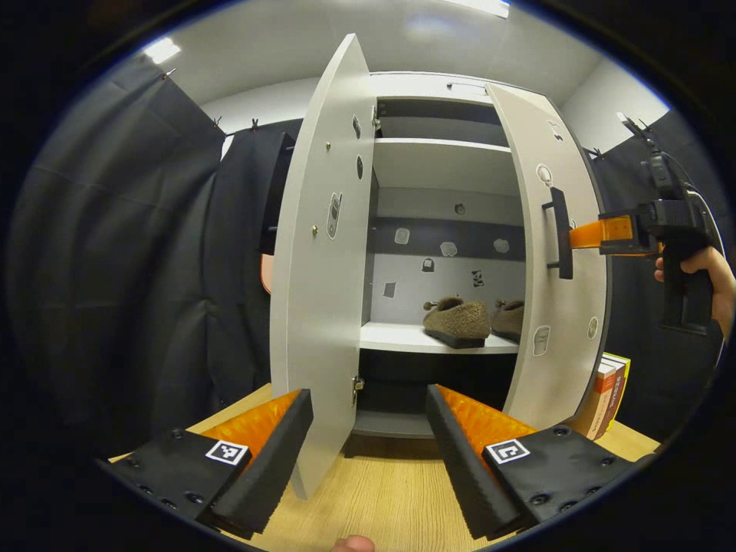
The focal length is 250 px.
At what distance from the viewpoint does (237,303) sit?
3.091ft

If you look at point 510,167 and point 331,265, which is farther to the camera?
point 510,167

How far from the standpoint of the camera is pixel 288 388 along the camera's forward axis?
152 millimetres

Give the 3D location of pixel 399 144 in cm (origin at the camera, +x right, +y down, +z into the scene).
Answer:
(6.8, -33.1, 46.9)

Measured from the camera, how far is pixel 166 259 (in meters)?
0.662

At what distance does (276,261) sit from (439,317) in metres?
0.352

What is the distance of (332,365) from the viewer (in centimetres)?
25.8

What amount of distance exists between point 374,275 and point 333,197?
0.482 m

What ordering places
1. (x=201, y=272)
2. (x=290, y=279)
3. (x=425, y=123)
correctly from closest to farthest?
(x=290, y=279), (x=425, y=123), (x=201, y=272)

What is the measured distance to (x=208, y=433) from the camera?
70mm

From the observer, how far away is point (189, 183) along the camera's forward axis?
2.427 feet

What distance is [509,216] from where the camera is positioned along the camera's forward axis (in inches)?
25.24

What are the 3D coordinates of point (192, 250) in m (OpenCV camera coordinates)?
(-0.680, -0.116, 0.768)

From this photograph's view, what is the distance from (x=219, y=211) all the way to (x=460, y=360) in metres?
1.108

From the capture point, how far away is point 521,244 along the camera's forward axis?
2.082 feet

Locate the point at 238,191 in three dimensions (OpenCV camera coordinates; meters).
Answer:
(-0.595, -0.443, 0.950)

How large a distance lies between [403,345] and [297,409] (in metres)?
0.314

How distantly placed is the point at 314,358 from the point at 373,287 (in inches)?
19.83

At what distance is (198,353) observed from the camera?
0.740m

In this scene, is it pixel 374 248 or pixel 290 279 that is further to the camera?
pixel 374 248

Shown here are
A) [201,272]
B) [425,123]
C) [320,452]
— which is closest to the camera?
[320,452]

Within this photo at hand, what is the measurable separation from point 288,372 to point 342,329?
141mm

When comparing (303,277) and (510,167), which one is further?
(510,167)
